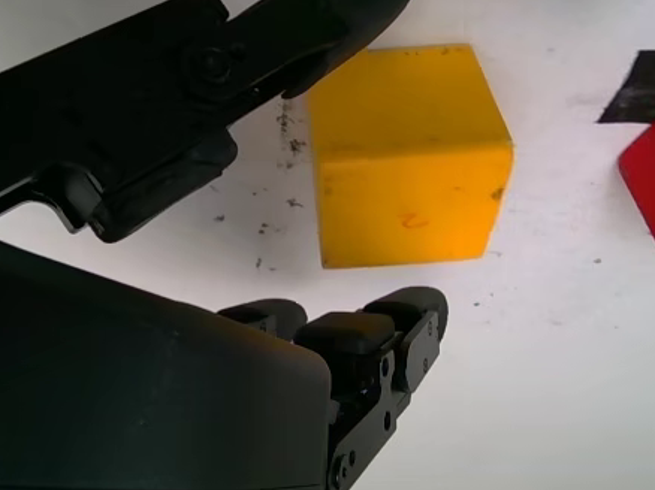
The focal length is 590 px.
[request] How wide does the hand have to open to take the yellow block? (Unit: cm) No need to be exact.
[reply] 5 centimetres
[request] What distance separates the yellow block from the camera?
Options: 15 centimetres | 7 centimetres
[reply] 15 centimetres
